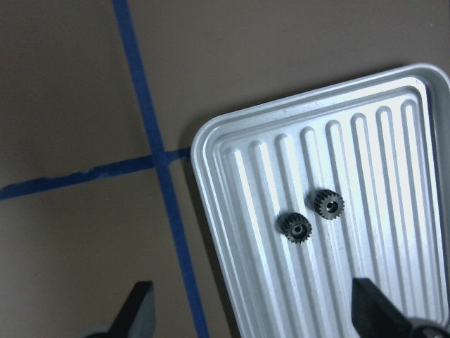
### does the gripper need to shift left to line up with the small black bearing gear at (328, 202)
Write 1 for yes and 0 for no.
0

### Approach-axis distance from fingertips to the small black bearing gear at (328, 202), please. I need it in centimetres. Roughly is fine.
10

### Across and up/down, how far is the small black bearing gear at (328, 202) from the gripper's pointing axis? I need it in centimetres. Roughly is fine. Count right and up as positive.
[7, 2]

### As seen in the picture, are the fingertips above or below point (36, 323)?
above

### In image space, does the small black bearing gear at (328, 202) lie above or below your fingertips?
above

